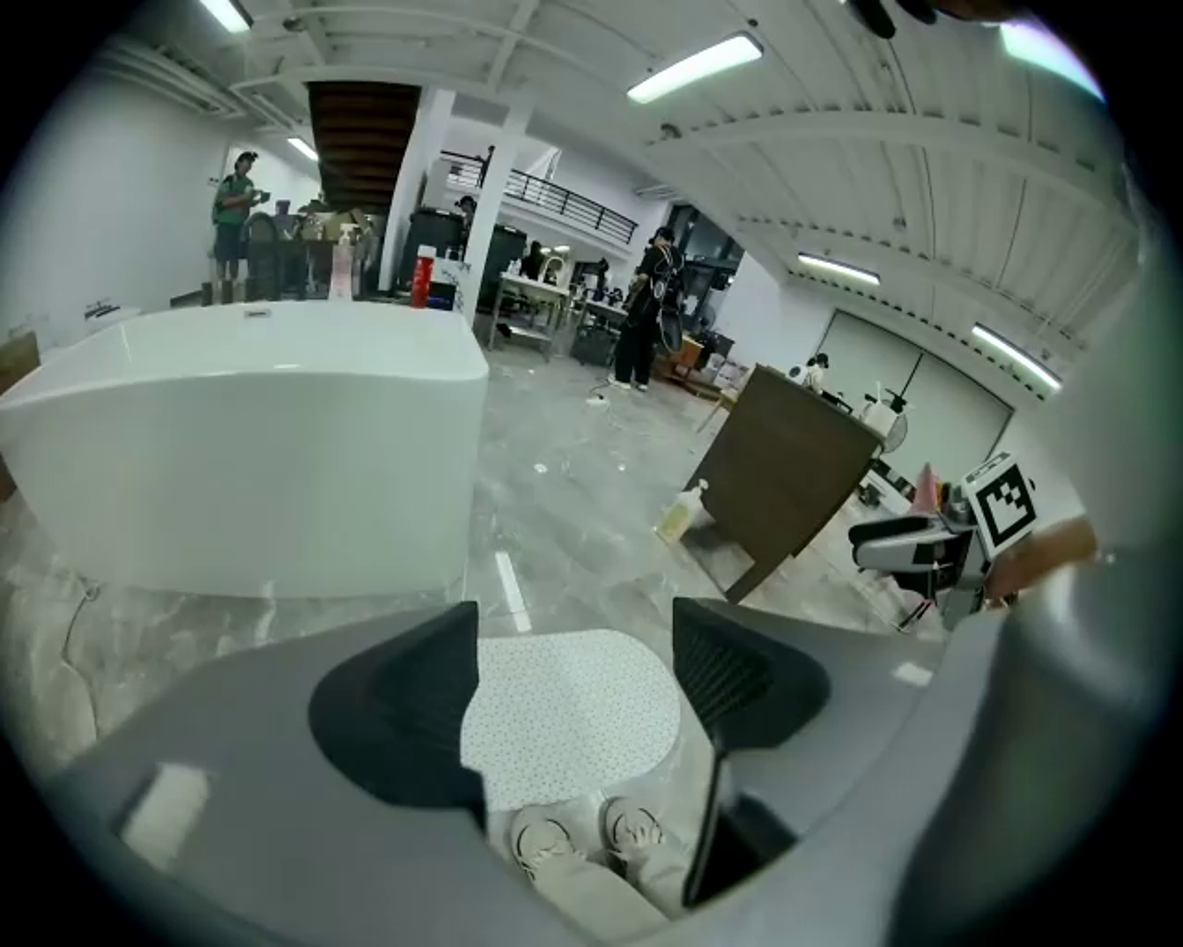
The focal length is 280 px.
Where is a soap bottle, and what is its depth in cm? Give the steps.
Pixel: (679, 518)
Edges: (663, 539), (706, 481)
Apparent size = sqrt((706 - 663)^2 + (539 - 481)^2) = 72 px
Physical size ≈ 28.9 cm
Distance from the camera = focal length * physical size / apparent size = 280 * 28.9 / 72 = 112.4 cm
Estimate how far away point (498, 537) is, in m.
0.869
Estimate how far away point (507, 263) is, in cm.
275.8
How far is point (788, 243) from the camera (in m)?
3.035
